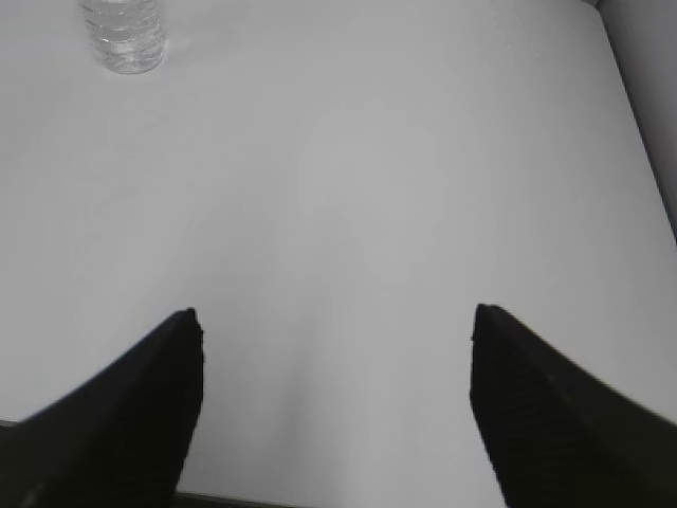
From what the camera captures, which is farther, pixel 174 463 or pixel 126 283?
pixel 126 283

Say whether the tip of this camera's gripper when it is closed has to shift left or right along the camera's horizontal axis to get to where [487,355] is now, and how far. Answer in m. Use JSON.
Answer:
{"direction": "right", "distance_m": 0.031}

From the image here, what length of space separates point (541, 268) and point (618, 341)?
7.9cm

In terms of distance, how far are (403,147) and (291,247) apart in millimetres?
157

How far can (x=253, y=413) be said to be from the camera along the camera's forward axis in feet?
1.11

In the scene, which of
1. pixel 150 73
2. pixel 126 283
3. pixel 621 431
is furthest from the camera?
pixel 150 73

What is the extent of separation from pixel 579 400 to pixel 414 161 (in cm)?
41.7

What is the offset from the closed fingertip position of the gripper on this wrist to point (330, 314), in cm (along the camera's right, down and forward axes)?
(-0.7, 3.4, 26.4)

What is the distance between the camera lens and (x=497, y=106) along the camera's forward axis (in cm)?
54.3

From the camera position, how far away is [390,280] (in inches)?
16.09

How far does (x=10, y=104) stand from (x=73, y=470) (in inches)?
19.26

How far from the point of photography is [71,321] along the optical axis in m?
0.36

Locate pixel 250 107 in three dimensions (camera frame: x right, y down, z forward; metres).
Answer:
(-0.086, -0.121, 0.494)

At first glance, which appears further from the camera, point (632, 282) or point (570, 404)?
point (632, 282)

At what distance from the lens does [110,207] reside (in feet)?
1.35

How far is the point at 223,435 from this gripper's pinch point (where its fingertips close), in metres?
0.24

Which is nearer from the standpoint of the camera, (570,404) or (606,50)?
(570,404)

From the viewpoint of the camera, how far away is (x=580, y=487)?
71 millimetres

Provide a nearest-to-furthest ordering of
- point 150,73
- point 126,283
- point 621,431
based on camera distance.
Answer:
point 621,431 → point 126,283 → point 150,73

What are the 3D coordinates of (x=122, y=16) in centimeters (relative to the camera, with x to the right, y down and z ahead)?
(-19.1, -19.0, 45.7)

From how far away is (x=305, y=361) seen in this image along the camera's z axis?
1.191ft

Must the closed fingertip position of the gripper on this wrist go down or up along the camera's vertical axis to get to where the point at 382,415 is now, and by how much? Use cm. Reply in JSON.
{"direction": "down", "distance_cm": 9.6}

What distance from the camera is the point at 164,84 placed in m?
0.50

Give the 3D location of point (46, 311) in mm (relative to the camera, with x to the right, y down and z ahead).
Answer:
(-202, 53, 358)

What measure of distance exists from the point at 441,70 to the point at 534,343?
0.51 metres

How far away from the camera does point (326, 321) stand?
382mm
